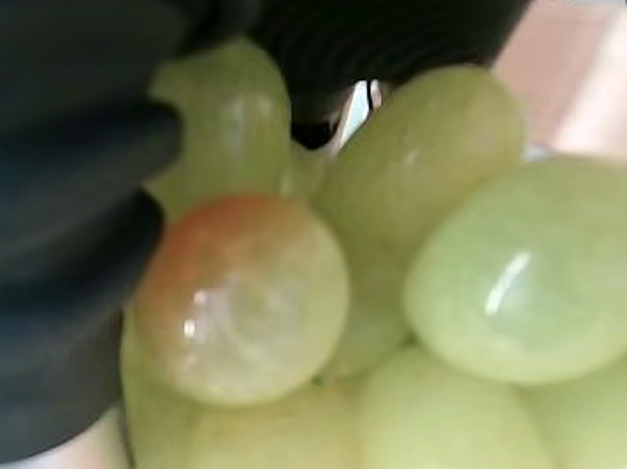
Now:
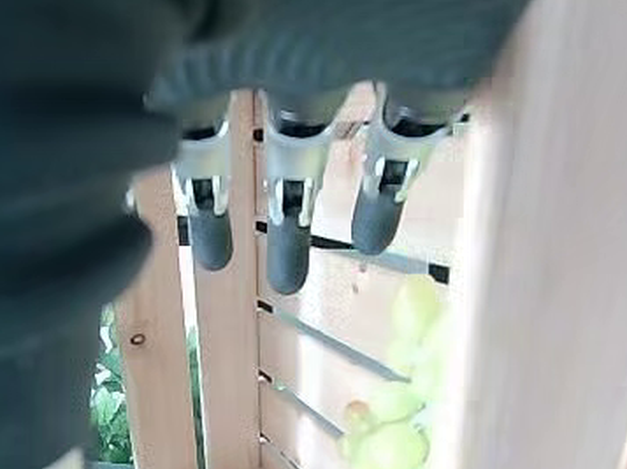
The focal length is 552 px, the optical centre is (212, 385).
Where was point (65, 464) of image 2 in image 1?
on the gripper
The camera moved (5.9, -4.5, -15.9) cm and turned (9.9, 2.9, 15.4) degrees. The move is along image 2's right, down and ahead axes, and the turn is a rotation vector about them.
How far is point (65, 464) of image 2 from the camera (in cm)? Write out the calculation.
In image 1: it moves with the camera, so can't triangulate
Estimated depth ≈ 6.8 cm
